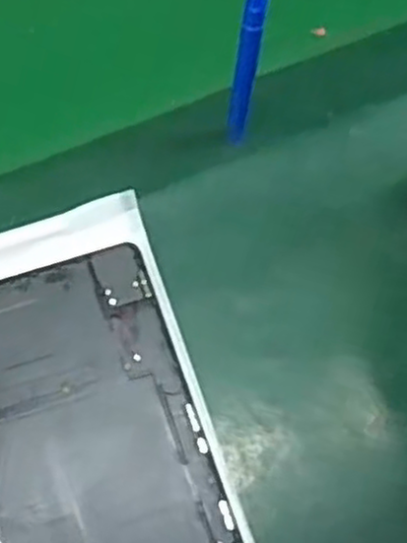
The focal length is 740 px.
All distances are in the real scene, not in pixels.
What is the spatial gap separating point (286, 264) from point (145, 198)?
82mm

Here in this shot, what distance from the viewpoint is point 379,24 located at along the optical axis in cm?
45.1

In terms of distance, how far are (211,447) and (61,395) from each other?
0.077m

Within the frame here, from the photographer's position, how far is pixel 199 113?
0.416 m

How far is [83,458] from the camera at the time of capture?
1.123 feet

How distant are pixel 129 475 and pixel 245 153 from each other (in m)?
0.185

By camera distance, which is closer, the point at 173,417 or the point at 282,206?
the point at 173,417

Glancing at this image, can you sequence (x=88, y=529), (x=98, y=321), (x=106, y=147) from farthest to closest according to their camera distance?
(x=106, y=147) → (x=98, y=321) → (x=88, y=529)

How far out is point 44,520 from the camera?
33.0cm

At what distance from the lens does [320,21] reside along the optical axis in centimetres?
44.8

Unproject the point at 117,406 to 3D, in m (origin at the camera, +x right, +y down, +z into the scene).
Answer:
(-0.042, 0.065, 0.352)

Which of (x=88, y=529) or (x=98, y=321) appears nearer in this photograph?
(x=88, y=529)

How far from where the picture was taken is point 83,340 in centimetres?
36.1

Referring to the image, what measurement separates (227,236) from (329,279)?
0.059m

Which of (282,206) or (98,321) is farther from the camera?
(282,206)

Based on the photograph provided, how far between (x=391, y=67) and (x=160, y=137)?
13.7 centimetres

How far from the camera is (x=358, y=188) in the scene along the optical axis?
419 mm

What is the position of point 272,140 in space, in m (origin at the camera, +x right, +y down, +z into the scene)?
(0.036, -0.070, 0.422)

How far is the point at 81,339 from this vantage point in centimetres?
36.1

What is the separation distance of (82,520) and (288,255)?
0.175m

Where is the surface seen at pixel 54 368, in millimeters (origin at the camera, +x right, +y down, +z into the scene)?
(-73, 47, 355)

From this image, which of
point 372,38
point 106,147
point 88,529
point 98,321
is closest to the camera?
point 88,529

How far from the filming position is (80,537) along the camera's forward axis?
329mm
